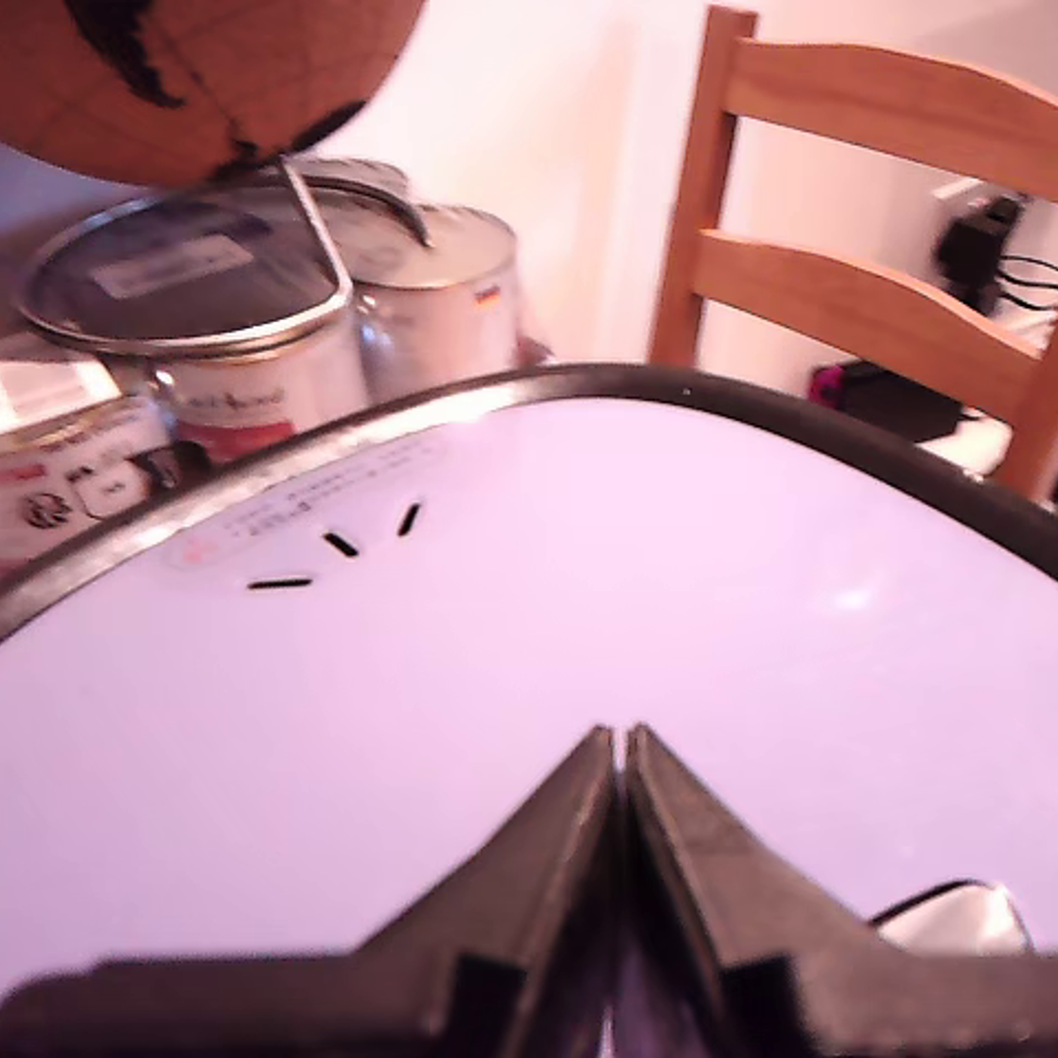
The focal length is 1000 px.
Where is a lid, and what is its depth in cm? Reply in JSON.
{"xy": [186, 274], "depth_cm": 51.3}
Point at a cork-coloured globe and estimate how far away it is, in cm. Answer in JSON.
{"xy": [166, 93], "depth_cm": 39.1}
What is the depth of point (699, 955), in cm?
8.1
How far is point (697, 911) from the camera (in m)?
0.085
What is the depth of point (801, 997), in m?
0.054
